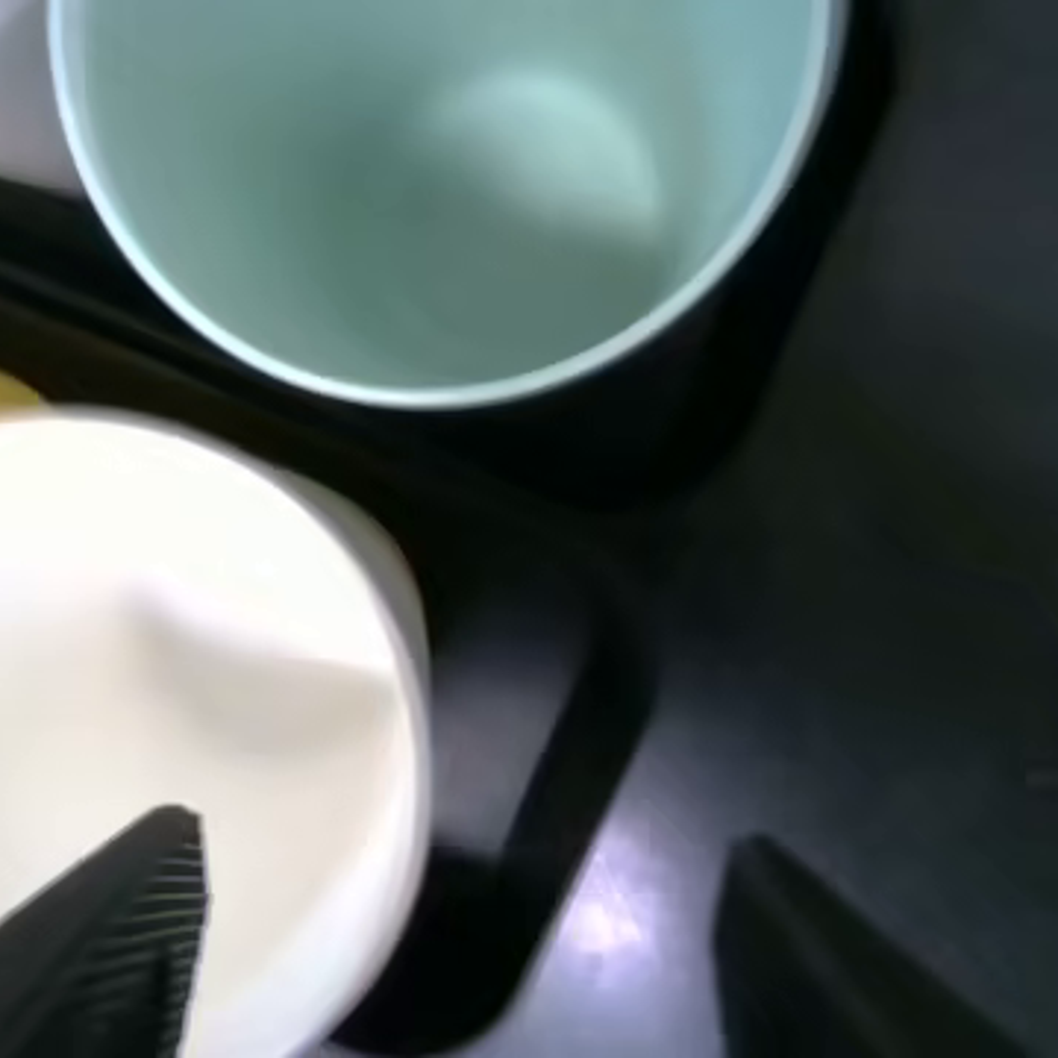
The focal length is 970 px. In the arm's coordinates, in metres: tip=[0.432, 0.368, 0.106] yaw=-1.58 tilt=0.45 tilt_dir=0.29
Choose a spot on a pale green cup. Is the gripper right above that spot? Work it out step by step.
Pale green cup: pixel (448, 177)
Spot straight below the gripper: (520, 685)
Error right in the image ≈ -0.015 m
Error up in the image ≈ 0.089 m
Image right, in the arm's axes = (cos(yaw), sin(yaw)) = (cos(-1.58), sin(-1.58)) = (-0.009, -1.000)
Image up, in the arm's axes = (-sin(yaw), cos(yaw)) = (1.000, -0.009)
Move = error right × image right + error up × image up = -0.015 × (-0.009, -1.000) + 0.089 × (1.000, -0.009) = (0.089, 0.014) m
Target = tip + move = (0.432, 0.368) + (0.089, 0.014) = (0.521, 0.382) m
Distance to move = √(0.089² + 0.014²) = 0.090 m
Lined up (within 0.02 m)? 0.090 ≥ 0.02, so no
